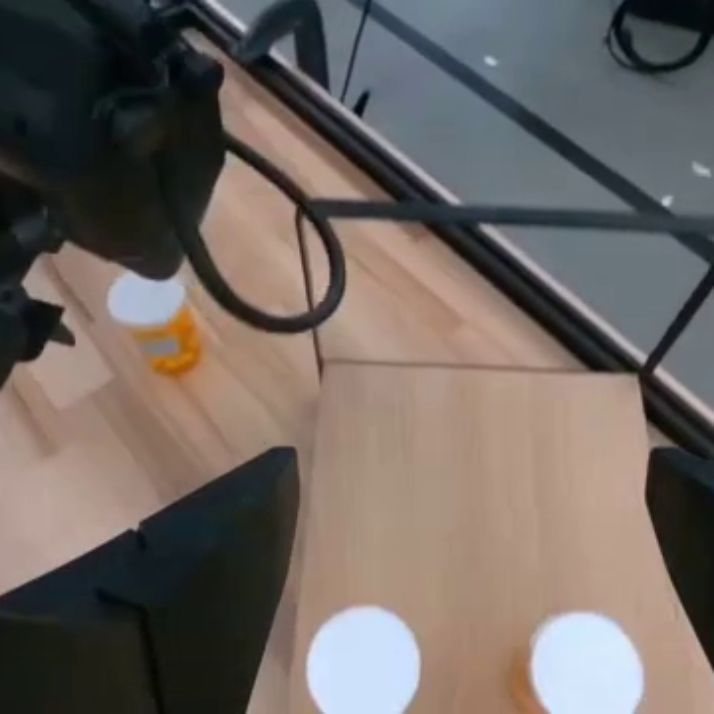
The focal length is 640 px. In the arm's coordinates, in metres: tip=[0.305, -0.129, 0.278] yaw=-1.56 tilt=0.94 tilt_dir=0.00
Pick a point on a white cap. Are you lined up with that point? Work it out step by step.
White cap: at (365, 653)
Spot straight below the gripper: (431, 668)
Offset right in the image ≈ -0.028 m
Offset up in the image ≈ -0.005 m (measured in the arm's xy plane; from this camera angle, the point appears above the landing spot)
Image right, in the arm's axes = (cos(yaw), sin(yaw)) = (cos(-1.56), sin(-1.56)) = (0.011, -1.000)
Image up, in the arm's axes = (-sin(yaw), cos(yaw)) = (1.000, 0.011)
Move = offset right * image right + offset up * image up = -0.028 * (0.011, -1.000) + (-0.005) * (1.000, 0.011) = (-0.005, 0.028) m
New position = tip + move = (0.305, -0.129) + (-0.005, 0.028) = (0.300, -0.101) m
Length of the move = sqrt((-0.005)^2 + 0.028^2) = 0.028 m
Lined up (within 0.02 m)? 0.028 >= 0.02, so no
